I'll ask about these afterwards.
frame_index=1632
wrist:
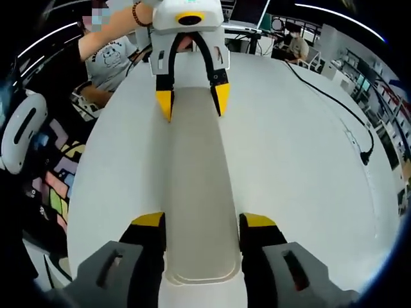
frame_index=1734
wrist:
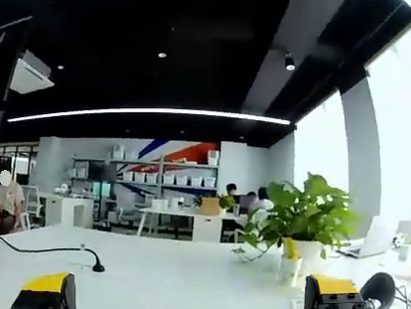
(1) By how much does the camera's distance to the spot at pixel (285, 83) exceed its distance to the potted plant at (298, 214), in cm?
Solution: ~239.5 cm
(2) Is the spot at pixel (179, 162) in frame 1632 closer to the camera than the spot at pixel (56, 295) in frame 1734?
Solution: no
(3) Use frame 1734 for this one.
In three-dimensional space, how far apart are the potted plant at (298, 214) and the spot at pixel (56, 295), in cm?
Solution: ~69.3 cm
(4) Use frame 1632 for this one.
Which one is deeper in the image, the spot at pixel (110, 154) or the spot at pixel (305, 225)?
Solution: the spot at pixel (110, 154)
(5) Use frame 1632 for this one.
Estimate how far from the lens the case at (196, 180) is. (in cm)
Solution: ~11.1 cm
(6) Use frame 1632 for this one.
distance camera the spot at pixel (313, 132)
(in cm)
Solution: ~18.5 cm
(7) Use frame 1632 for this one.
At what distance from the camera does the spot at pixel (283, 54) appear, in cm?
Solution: ~144.5 cm
